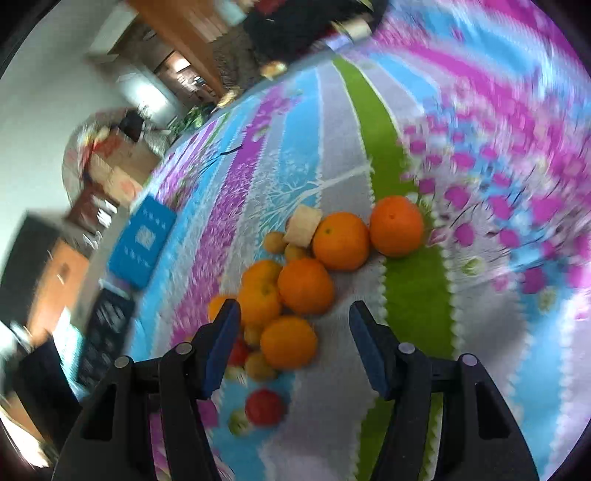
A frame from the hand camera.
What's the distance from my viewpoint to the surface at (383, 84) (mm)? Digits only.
295
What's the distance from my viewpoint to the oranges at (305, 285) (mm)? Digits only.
147
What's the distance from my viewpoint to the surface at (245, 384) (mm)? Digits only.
160
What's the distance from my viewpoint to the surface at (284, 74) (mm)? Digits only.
719
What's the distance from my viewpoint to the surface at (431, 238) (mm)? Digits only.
142
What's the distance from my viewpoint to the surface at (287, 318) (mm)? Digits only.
148
